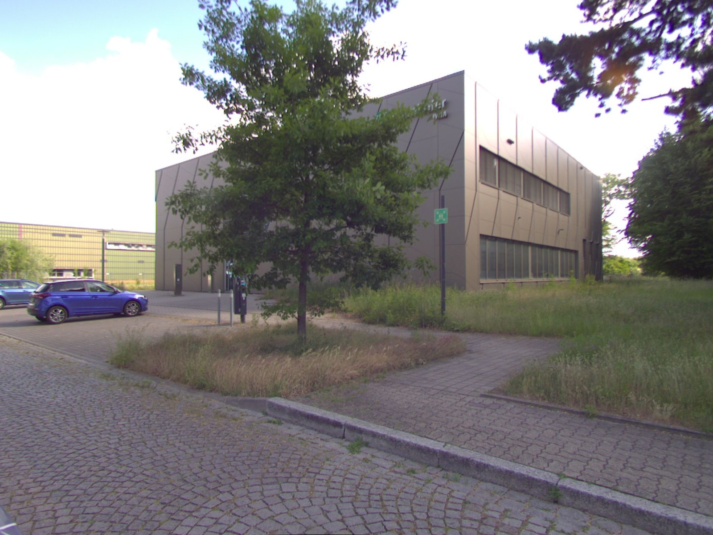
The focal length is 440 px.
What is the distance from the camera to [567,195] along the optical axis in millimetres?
33973

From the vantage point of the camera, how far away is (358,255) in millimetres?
8063

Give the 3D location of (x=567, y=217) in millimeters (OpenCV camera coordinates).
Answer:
(15197, -3485, 33379)

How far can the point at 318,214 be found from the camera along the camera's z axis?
278 inches

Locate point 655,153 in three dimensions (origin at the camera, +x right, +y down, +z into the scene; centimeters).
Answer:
(2886, -1072, 4527)

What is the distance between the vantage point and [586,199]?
38.0 metres

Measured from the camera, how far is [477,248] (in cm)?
2042

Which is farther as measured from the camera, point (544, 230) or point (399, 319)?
point (544, 230)

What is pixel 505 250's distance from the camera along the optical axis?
57.4m

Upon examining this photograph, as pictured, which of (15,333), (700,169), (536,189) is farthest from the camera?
(700,169)

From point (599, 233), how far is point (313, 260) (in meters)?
41.0

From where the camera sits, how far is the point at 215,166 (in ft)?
25.6

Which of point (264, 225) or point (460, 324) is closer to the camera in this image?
point (264, 225)

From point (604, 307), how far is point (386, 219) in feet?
36.5

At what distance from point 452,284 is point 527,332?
359 inches

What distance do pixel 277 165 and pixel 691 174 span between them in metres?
47.1

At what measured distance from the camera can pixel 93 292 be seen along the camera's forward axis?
15.6 meters

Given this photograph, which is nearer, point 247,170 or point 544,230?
point 247,170

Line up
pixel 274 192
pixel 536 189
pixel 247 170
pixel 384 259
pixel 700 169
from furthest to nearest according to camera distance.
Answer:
pixel 700 169 → pixel 536 189 → pixel 384 259 → pixel 247 170 → pixel 274 192

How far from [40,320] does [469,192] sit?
17.8m

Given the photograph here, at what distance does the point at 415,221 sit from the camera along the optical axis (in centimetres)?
755

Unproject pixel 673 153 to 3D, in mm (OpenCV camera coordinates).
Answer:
(28253, -9982, 42039)

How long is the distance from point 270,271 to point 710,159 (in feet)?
155
